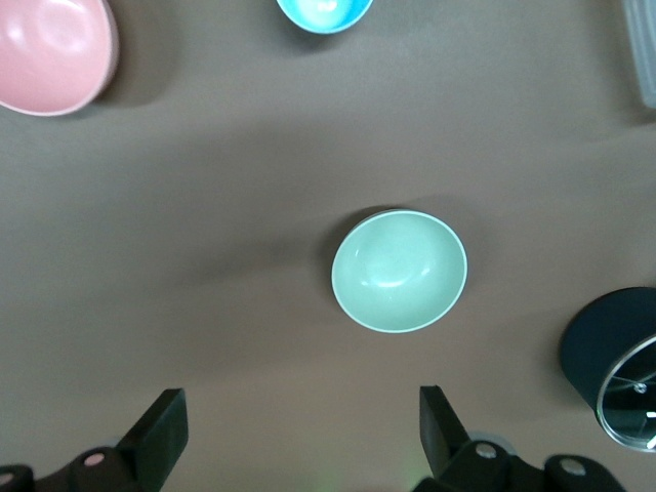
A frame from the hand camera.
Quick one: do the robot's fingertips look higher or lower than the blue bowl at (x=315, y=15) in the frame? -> lower
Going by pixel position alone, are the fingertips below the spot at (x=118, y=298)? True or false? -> true
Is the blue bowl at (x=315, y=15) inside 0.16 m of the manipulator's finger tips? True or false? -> false
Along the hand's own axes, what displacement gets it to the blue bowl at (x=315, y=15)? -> left 0.001 m, then up 0.239 m, then forward 0.209 m
